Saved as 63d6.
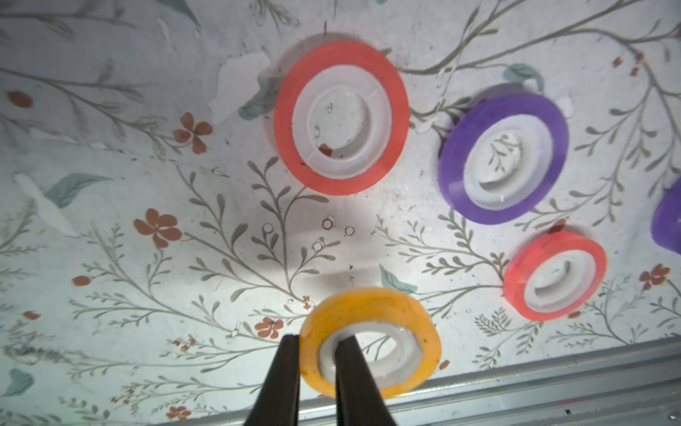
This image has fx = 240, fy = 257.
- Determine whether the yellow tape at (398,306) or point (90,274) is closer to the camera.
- the yellow tape at (398,306)
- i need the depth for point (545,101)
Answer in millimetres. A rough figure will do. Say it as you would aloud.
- ninety-seven millimetres
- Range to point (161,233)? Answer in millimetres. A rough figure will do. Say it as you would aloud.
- one hundred thirteen millimetres
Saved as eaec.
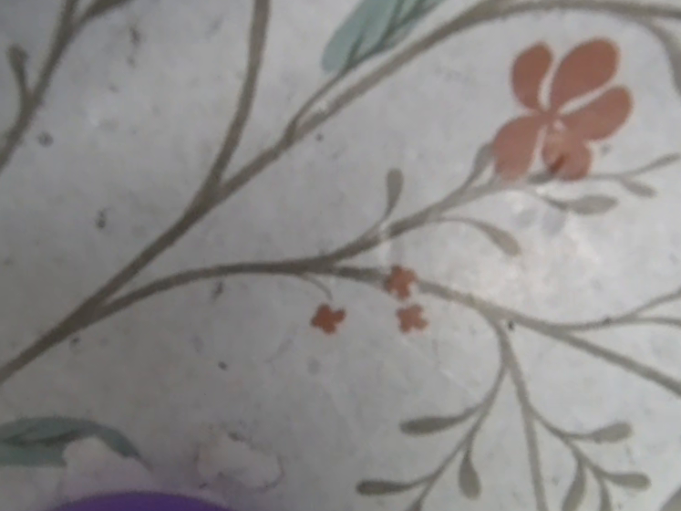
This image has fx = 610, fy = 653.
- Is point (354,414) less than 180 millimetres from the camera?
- yes
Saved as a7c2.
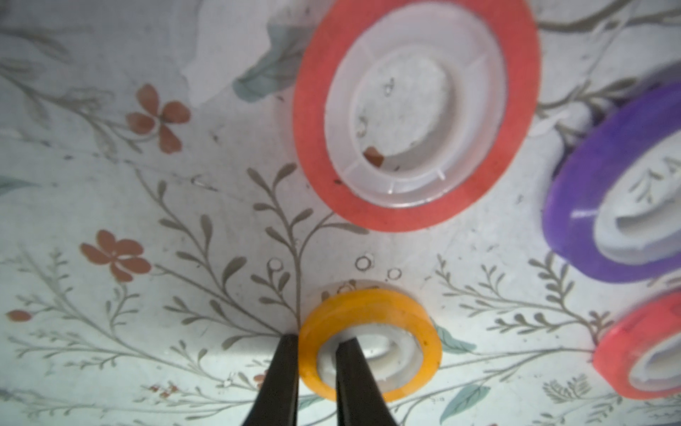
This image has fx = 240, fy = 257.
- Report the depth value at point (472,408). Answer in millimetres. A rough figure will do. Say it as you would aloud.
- one hundred sixteen millimetres
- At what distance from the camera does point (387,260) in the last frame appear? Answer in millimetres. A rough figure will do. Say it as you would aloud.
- seventy-seven millimetres
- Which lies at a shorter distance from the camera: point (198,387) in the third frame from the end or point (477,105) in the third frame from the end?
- point (477,105) in the third frame from the end
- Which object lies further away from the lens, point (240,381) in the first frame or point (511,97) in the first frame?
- point (240,381) in the first frame
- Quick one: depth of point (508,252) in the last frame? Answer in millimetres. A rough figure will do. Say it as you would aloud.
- seventy-six millimetres
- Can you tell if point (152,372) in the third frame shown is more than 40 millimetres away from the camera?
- yes
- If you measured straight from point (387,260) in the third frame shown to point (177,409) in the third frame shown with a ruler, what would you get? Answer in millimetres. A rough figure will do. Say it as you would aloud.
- one hundred twenty-two millimetres
